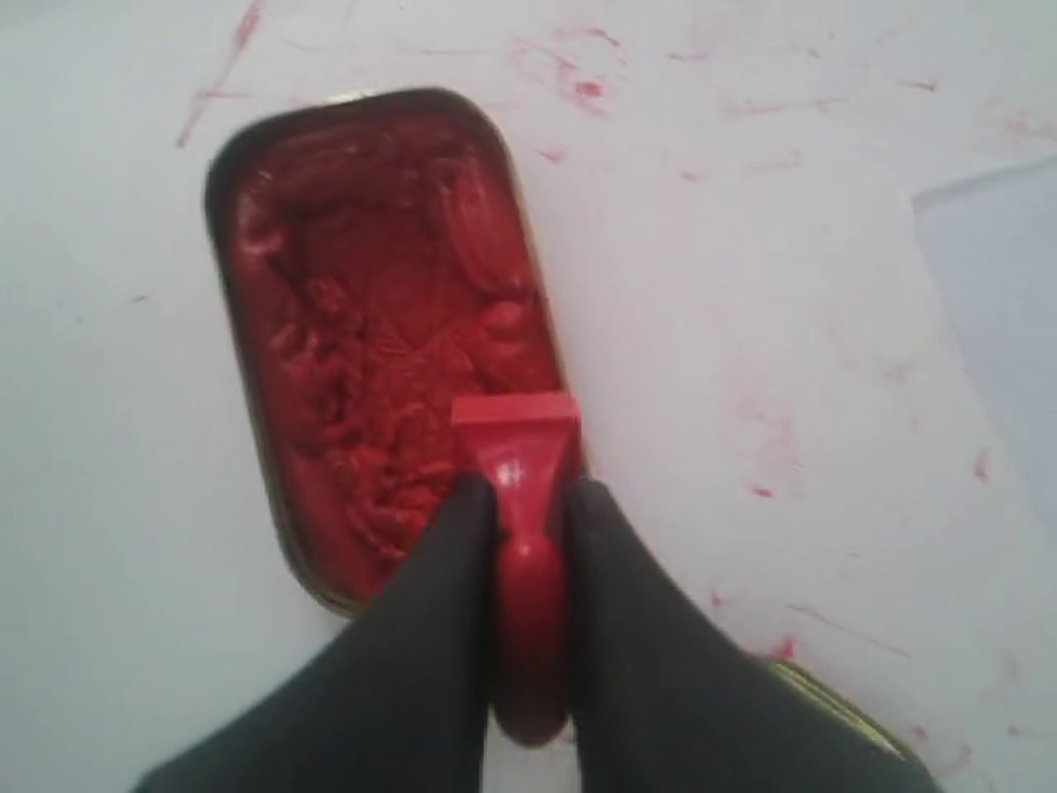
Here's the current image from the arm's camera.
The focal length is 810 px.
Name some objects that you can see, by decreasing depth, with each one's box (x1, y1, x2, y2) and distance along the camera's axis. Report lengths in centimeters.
white paper sheet: [915, 159, 1057, 540], 24.7 cm
red modeling clay: [221, 109, 562, 600], 21.3 cm
rectangular metal tin: [205, 88, 563, 615], 19.8 cm

